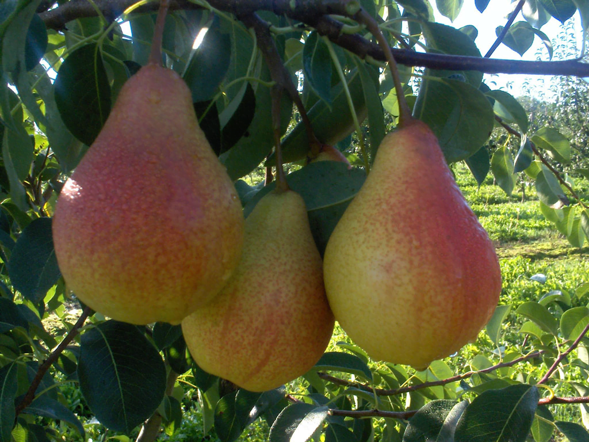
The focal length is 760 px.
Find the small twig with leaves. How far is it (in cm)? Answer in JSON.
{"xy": [51, 361], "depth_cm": 38.6}
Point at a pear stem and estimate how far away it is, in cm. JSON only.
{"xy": [392, 65], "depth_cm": 29.7}
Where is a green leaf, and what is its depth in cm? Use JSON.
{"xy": [120, 375], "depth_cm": 36.3}
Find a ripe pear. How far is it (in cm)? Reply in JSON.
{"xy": [148, 209], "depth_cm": 26.9}
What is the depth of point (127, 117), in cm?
28.5
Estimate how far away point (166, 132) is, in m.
0.283
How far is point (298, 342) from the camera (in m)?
0.304
